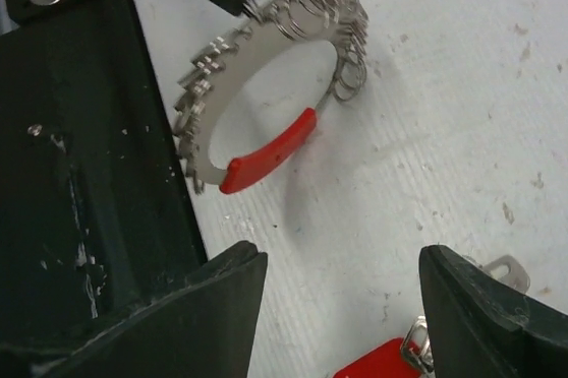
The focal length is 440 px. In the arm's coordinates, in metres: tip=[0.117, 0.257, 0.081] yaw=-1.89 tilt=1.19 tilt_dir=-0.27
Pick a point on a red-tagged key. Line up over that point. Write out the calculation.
Red-tagged key: pixel (380, 374)
Spot straight below the gripper: (363, 282)
Gap right in the image ≈ 0.008 m
Gap up in the image ≈ -0.044 m
Image right, in the arm's axes = (cos(yaw), sin(yaw)) = (cos(-1.89), sin(-1.89)) = (-0.314, -0.949)
Image up, in the arm's axes = (-sin(yaw), cos(yaw)) = (0.949, -0.314)
Move = gap right × image right + gap up × image up = 0.008 × (-0.314, -0.949) + (-0.044) × (0.949, -0.314) = (-0.044, 0.006) m
Target = tip + move = (0.117, 0.257) + (-0.044, 0.006) = (0.073, 0.263) m
Distance to move = √((-0.044)² + 0.006²) = 0.044 m
Lined up to begin with (within 0.02 m)? 0.044 ≥ 0.02, so no
